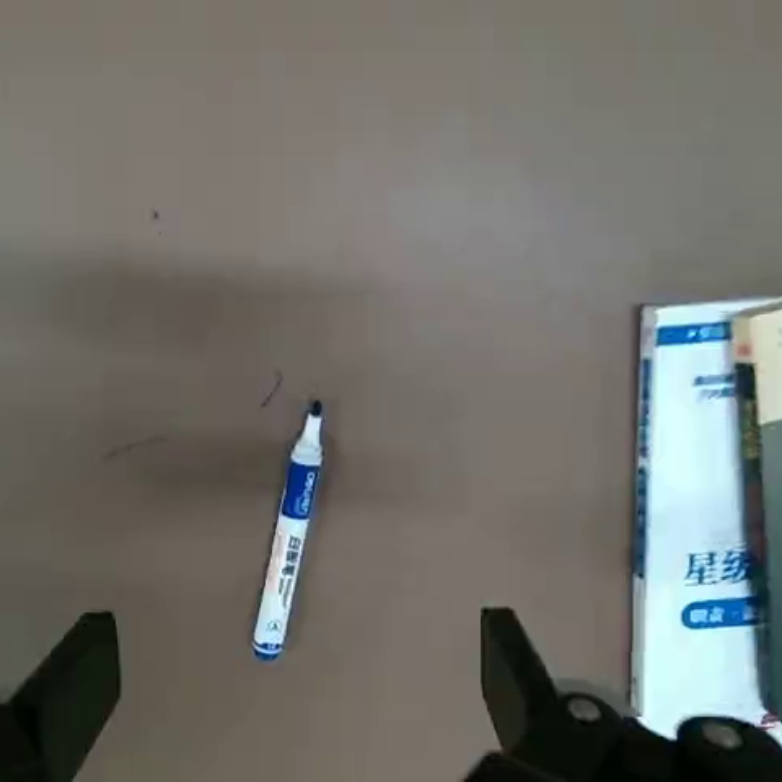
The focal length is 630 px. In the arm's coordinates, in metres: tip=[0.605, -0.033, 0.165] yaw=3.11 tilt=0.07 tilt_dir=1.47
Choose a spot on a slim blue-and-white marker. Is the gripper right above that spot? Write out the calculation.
Slim blue-and-white marker: pixel (307, 456)
Spot straight below the gripper: (324, 449)
Error right in the picture ≈ -0.008 m
Error up in the picture ≈ -0.002 m
Picture right, in the arm's axes = (cos(yaw), sin(yaw)) = (cos(3.11), sin(3.11)) = (-1.000, 0.032)
Picture up, in the arm's axes = (-sin(yaw), cos(yaw)) = (-0.032, -1.000)
Move = error right × picture right + error up × picture up = -0.008 × (-1.000, 0.032) + (-0.002) × (-0.032, -1.000) = (0.008, 0.002) m
New position = tip + move = (0.605, -0.033) + (0.008, 0.002) = (0.613, -0.031) m
Length of the move = √(0.008² + 0.002²) = 0.008 m
Lined up (within 0.02 m)? 0.008 < 0.02, so yes
